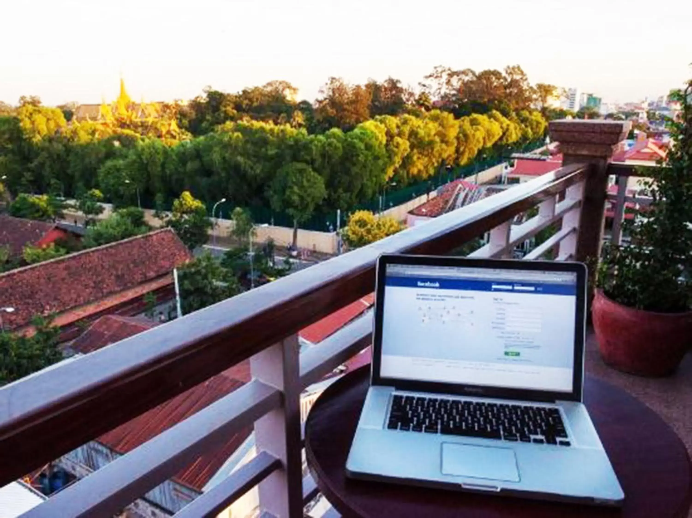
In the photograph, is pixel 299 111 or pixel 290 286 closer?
pixel 290 286

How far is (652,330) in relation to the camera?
1967mm

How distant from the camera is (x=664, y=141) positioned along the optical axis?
2.20 m

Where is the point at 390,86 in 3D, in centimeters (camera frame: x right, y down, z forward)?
(213, -820, 2673)

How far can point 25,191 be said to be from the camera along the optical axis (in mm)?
23125

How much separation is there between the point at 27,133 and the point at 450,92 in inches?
781

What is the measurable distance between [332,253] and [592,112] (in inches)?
736

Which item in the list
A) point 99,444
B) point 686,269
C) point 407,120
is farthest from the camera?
point 407,120

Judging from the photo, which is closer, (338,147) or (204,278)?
(204,278)

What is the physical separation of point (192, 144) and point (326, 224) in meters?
5.64

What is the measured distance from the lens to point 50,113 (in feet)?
79.7

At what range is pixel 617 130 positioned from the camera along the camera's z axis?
2383 millimetres

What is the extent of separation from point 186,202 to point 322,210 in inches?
177

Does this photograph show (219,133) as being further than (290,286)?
Yes

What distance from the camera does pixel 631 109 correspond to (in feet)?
91.6

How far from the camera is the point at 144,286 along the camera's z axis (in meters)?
14.0

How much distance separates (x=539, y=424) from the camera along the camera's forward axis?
817mm

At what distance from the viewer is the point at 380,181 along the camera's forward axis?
19812mm

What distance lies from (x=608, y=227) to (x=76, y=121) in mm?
26741

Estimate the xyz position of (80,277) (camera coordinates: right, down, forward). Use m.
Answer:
(-6.32, 0.44, 13.41)

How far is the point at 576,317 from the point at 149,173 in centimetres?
2121

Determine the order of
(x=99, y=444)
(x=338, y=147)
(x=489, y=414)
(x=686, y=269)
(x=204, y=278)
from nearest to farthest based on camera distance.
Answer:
(x=489, y=414) < (x=99, y=444) < (x=686, y=269) < (x=204, y=278) < (x=338, y=147)

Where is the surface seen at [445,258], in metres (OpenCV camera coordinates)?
(0.16, 0.00, 0.90)
